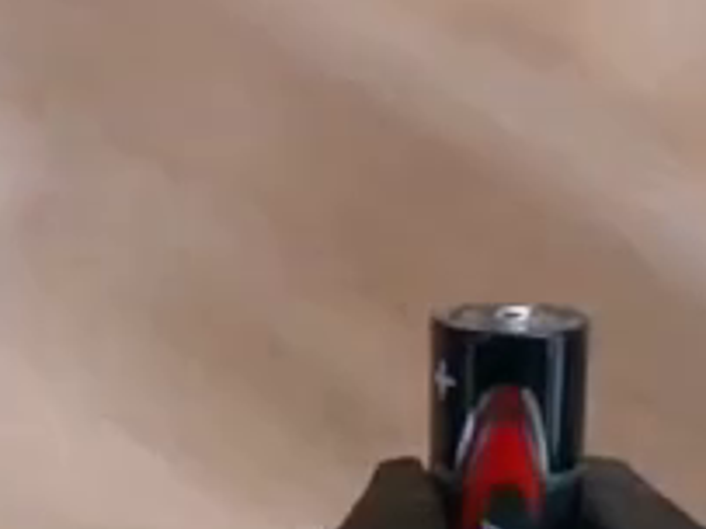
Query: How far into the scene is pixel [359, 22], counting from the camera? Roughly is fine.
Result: around 0.17 meters
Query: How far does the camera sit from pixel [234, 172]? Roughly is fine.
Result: around 0.17 meters
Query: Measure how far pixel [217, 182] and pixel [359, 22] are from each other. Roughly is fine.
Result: around 0.03 meters
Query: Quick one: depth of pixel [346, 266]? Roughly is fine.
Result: around 0.17 meters
